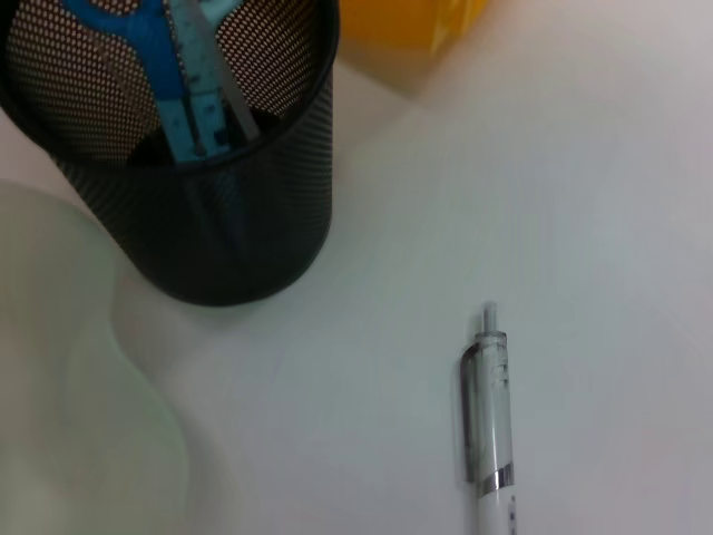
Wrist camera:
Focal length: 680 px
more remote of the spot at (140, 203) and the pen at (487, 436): the pen at (487, 436)
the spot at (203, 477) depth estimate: 226 mm
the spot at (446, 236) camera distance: 258 mm
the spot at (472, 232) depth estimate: 258 mm
